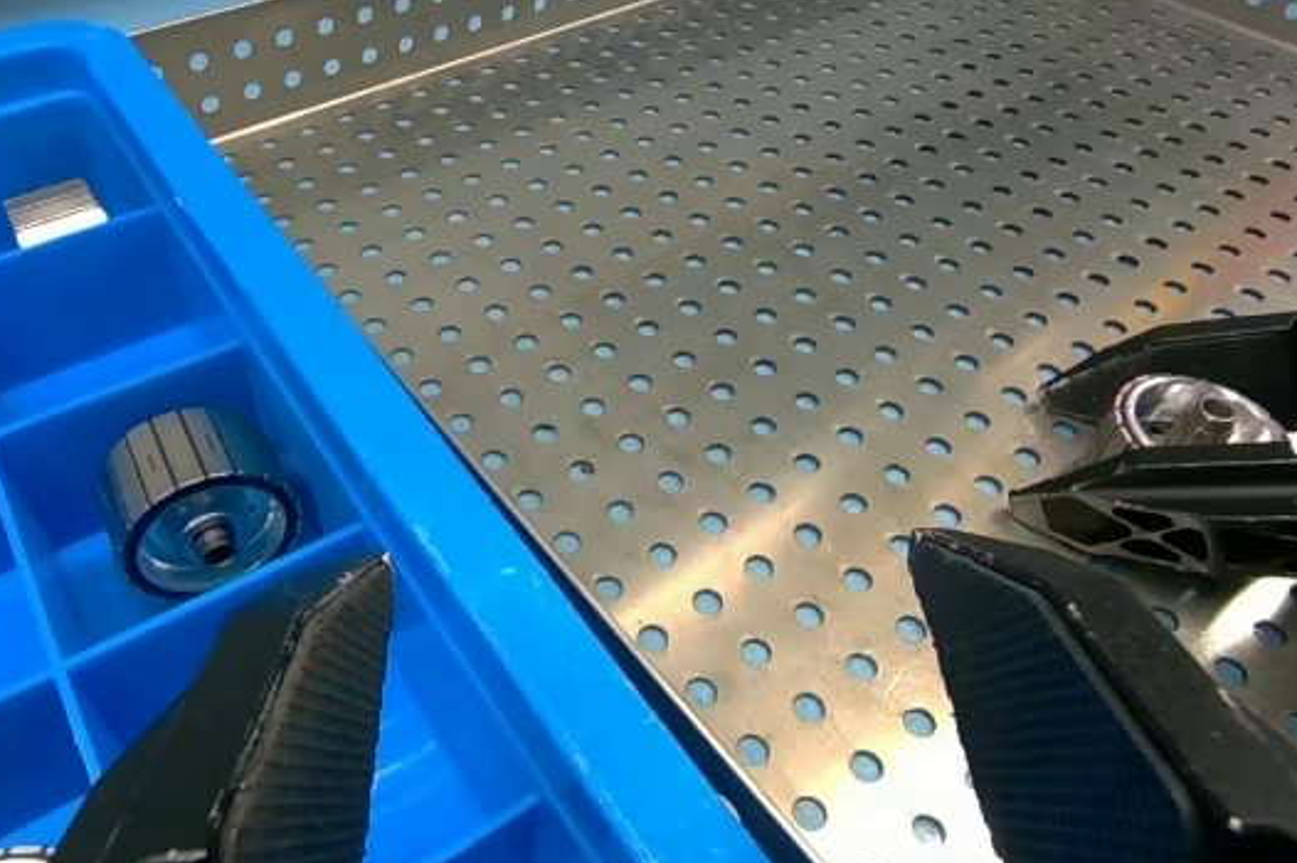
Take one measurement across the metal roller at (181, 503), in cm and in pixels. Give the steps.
True span ≈ 3.2 cm
Opposite edges: (112, 536), (277, 458)
Span in the image = √((277 - 112)² + (536 - 458)²) = 183 px
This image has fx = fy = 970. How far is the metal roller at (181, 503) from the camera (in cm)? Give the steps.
Depth = focal length · true span / span in the image = 970 · 3.2 / 183 = 17.0 cm
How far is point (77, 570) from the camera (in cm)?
19.0
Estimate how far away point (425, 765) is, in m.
0.171
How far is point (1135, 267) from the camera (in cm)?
28.7
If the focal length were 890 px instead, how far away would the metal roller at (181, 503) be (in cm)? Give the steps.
Depth = focal length · true span / span in the image = 890 · 3.2 / 183 = 15.6 cm
